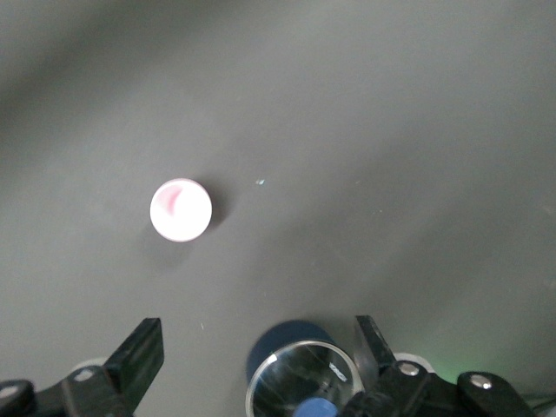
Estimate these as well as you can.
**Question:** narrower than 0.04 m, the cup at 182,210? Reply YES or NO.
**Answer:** NO

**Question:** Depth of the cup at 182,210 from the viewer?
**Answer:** roughly 50.4 cm

